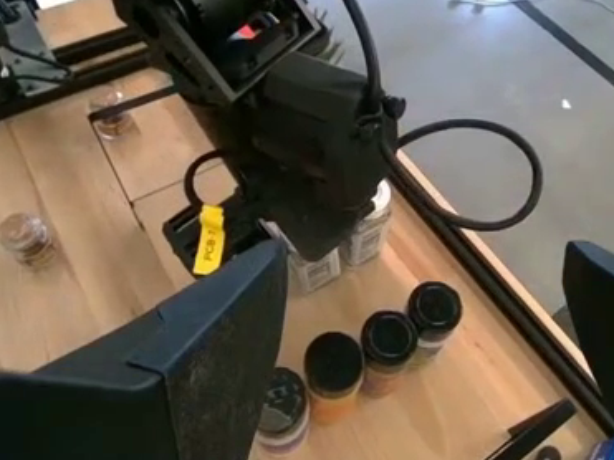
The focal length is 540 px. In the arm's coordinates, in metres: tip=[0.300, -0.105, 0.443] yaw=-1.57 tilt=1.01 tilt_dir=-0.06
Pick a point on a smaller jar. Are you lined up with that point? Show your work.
Smaller jar: at (388, 335)
Where the gripper would land if lowered vertically: below the image
Offset right in the image ~ 0.030 m
Offset up in the image ~ 0.098 m
Image right, in the arm's axes = (cos(yaw), sin(yaw)) = (cos(-1.57), sin(-1.57)) = (0.001, -1.000)
Image up, in the arm's axes = (-sin(yaw), cos(yaw)) = (1.000, 0.001)
Move = offset right * image right + offset up * image up = 0.030 * (0.001, -1.000) + 0.098 * (1.000, 0.001) = (0.098, -0.030) m
Target = tip + move = (0.300, -0.105) + (0.098, -0.030) = (0.398, -0.135) m
Distance to move = sqrt(0.098**2 + (-0.030)**2) = 0.102 m
Lined up (within 0.02 m)? 0.102 >= 0.02, so no
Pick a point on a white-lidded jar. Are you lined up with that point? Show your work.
White-lidded jar: at (364, 242)
Where the gripper would land if lowered vertically: below the image
Offset right in the image ~ 0.014 m
Offset up in the image ~ 0.208 m
Image right, in the arm's axes = (cos(yaw), sin(yaw)) = (cos(-1.57), sin(-1.57)) = (0.001, -1.000)
Image up, in the arm's axes = (-sin(yaw), cos(yaw)) = (1.000, 0.001)
Move = offset right * image right + offset up * image up = 0.014 * (0.001, -1.000) + 0.208 * (1.000, 0.001) = (0.208, -0.014) m
Target = tip + move = (0.300, -0.105) + (0.208, -0.014) = (0.508, -0.119) m
Distance to move = sqrt(0.208**2 + (-0.014)**2) = 0.208 m
Lined up (within 0.02 m)? 0.208 >= 0.02, so no
